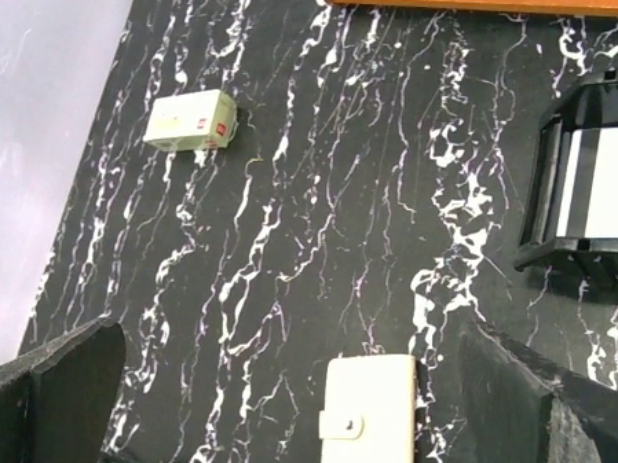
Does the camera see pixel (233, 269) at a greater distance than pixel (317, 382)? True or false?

True.

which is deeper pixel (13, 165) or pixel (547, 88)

pixel (13, 165)

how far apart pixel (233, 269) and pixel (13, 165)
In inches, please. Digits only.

16.8

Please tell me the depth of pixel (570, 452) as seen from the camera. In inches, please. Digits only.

3.2

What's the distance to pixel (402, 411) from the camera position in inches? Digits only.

17.2

